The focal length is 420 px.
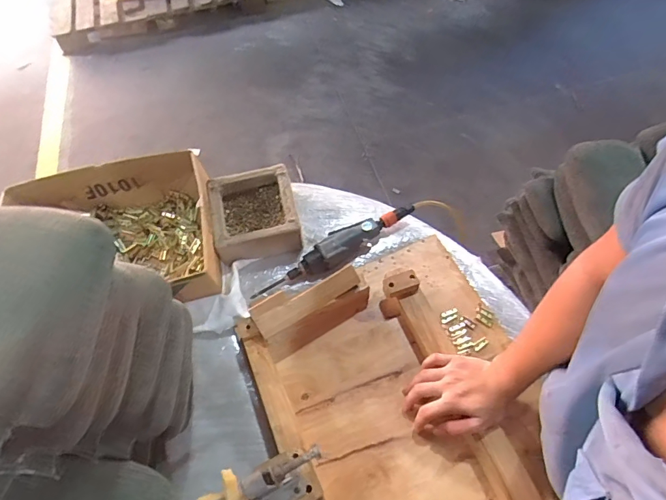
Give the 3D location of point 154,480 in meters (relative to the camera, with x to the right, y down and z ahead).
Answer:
(-0.203, 0.262, 0.482)

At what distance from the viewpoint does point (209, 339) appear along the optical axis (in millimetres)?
778

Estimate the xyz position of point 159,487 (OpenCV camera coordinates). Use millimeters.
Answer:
(-195, 268, 476)

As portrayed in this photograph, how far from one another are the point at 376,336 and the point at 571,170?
2.320 ft

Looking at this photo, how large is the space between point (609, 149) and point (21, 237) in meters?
1.220

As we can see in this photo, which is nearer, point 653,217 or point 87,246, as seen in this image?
point 653,217

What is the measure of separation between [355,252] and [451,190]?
1292mm

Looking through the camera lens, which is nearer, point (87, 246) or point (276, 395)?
point (87, 246)

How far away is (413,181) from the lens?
194.2 cm

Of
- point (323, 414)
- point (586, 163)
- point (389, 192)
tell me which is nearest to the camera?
point (323, 414)

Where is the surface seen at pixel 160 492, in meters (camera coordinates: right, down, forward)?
(-0.193, 0.271, 0.473)

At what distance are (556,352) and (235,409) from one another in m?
0.500

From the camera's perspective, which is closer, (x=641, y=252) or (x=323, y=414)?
(x=641, y=252)

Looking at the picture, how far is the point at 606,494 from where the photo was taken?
0.877 ft

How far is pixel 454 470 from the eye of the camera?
63.8 centimetres

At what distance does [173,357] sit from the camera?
0.562 metres

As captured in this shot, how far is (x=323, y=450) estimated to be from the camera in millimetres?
660

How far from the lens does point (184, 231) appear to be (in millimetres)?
862

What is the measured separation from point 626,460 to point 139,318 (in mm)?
469

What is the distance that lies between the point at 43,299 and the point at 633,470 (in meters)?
0.432

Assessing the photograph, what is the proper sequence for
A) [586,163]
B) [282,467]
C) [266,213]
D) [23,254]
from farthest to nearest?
1. [586,163]
2. [266,213]
3. [282,467]
4. [23,254]

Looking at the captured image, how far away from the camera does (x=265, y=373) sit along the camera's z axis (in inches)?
26.89

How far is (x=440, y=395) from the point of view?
62.7 centimetres
